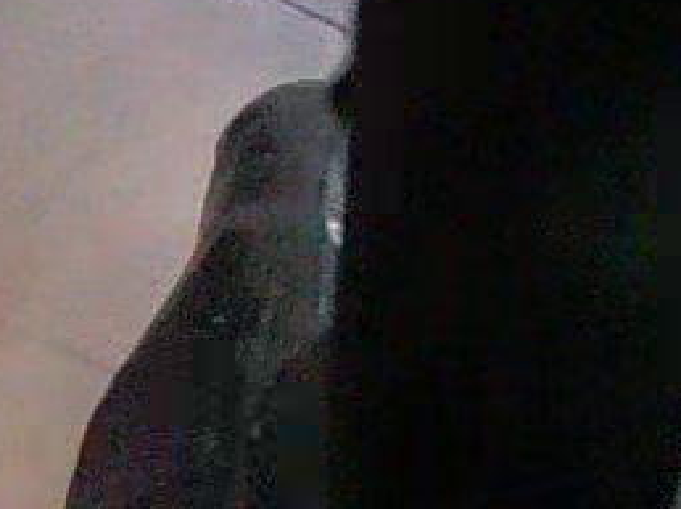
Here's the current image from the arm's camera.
(1) What distance separates the point at column 523, row 138 from the camera? (in centimetres) Round it. Tell me briefly.
Solution: Close to 5 cm.
(2) What's the depth to the point at column 539, row 40? (in centimetres) Round it. Tell me briefly.
Solution: It's roughly 5 cm from the lens.
(3) Camera distance of the point at column 188, row 307? (in centimetres) Round it. Tell me briefly.
Solution: Estimated at 7 cm.
